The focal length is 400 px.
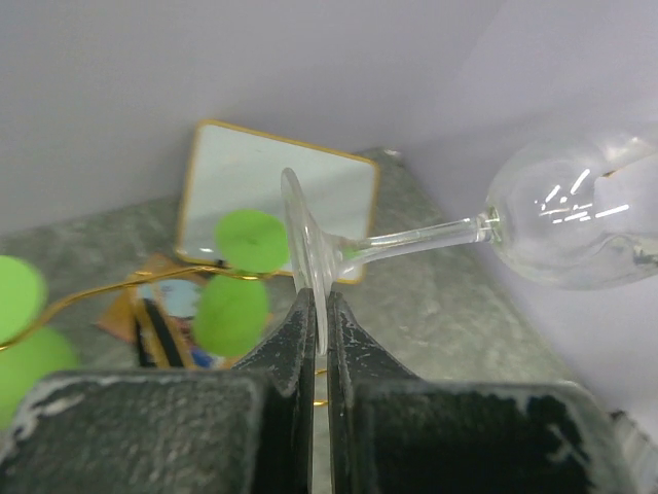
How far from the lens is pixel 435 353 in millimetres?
689

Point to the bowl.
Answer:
(576, 216)

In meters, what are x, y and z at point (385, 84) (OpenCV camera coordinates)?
(0.108, -0.311, 0.758)

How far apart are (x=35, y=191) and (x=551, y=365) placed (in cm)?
90.3

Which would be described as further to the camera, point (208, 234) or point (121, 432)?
point (208, 234)

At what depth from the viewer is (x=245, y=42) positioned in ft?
1.70

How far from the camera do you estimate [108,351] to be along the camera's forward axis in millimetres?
507

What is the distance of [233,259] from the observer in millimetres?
349

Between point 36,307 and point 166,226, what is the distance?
0.37 metres

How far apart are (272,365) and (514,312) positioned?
0.84 metres

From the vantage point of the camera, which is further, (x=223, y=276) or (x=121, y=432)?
(x=223, y=276)

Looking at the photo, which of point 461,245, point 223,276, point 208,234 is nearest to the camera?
point 223,276

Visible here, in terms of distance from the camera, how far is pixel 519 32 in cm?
71.0

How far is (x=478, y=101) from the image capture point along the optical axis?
31.69 inches

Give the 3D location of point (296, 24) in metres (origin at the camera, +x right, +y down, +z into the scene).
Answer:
(-0.042, -0.303, 0.538)

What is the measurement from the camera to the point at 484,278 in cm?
83.9

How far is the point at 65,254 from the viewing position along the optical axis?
0.55 meters

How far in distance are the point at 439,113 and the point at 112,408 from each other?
94.2 cm
